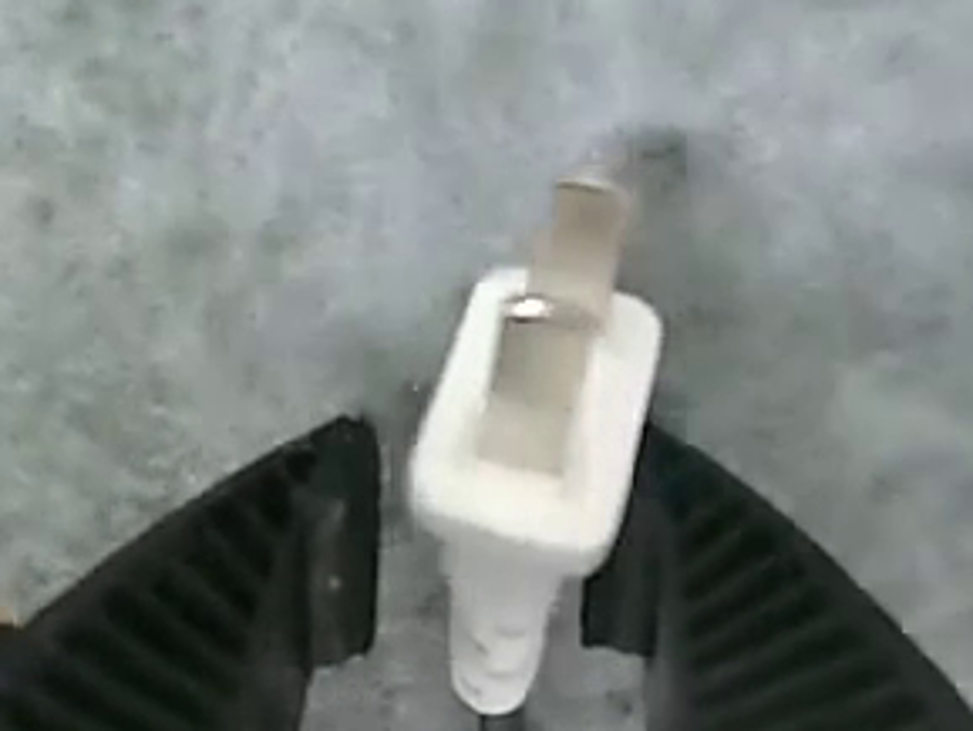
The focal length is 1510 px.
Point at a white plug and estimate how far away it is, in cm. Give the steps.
Location: (543, 399)
Edge pixels: (425, 419), (630, 470)
Span in the image = √((630 − 425)² + (470 − 419)²) = 211 px
Physical span ≈ 1.5 cm
Distance = focal length × physical span ÷ span in the image = 1510 × 1.5 ÷ 211 = 10.7 cm
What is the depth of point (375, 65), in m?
0.108
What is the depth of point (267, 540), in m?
0.110
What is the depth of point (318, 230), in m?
0.115
